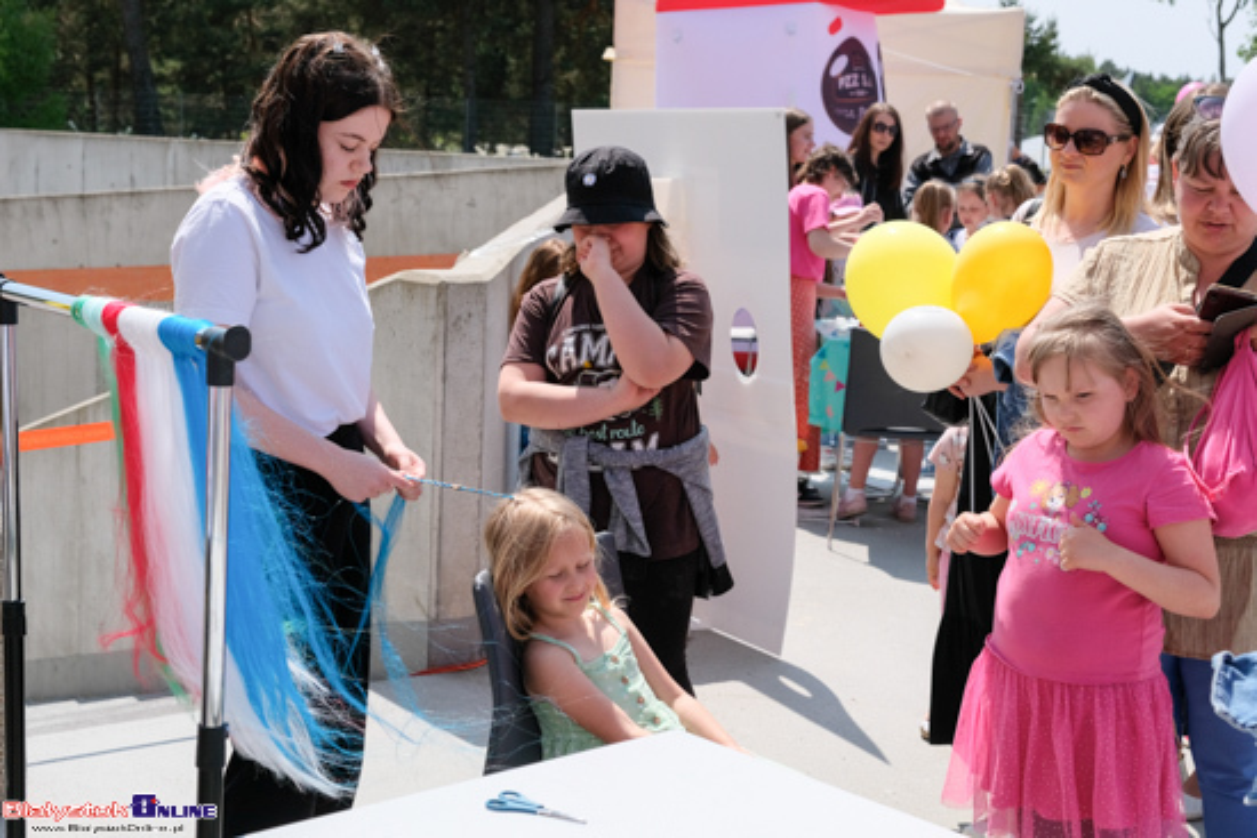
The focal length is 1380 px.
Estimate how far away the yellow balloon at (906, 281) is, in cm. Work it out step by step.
Edge pixels: (881, 223), (881, 337)
Physical span across the line of sight ≈ 28.9 cm
Span in pixels = 337 - 223 = 114 px
Depth = focal length × physical span / span in pixels = 1380 × 28.9 / 114 = 349.8 cm
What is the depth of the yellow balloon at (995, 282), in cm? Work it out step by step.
Edge pixels: (994, 222), (994, 340)
Physical span across the line of sight ≈ 28.0 cm
Span in pixels = 340 - 222 = 118 px
Depth = focal length × physical span / span in pixels = 1380 × 28.0 / 118 = 327.5 cm
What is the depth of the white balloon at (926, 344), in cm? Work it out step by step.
Edge pixels: (879, 349), (974, 349)
Physical span across the line of sight ≈ 22.0 cm
Span in pixels = 974 - 879 = 95 px
Depth = focal length × physical span / span in pixels = 1380 × 22.0 / 95 = 319.6 cm
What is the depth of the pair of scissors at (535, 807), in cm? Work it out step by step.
Edge pixels: (484, 805), (584, 820)
Physical span across the line of sight ≈ 13.5 cm
Span in pixels = √((584 - 484)² + (820 - 805)²) = 101 px
Depth = focal length × physical span / span in pixels = 1380 × 13.5 / 101 = 184.5 cm
